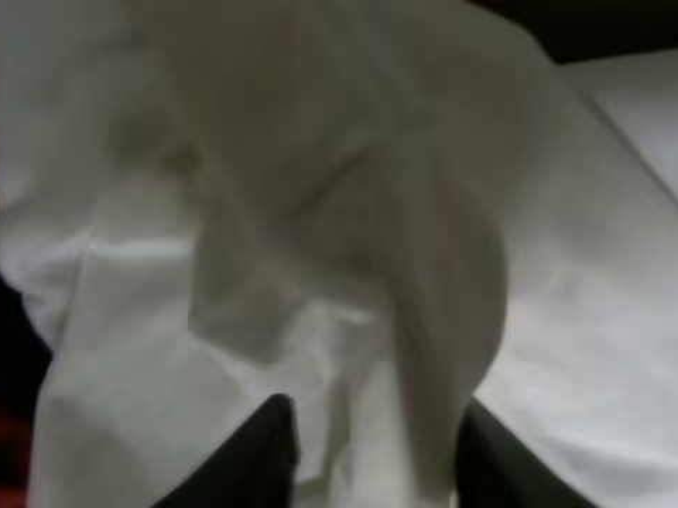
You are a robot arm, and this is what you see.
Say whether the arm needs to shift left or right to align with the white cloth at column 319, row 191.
left

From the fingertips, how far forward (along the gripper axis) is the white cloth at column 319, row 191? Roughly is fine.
0.03 meters

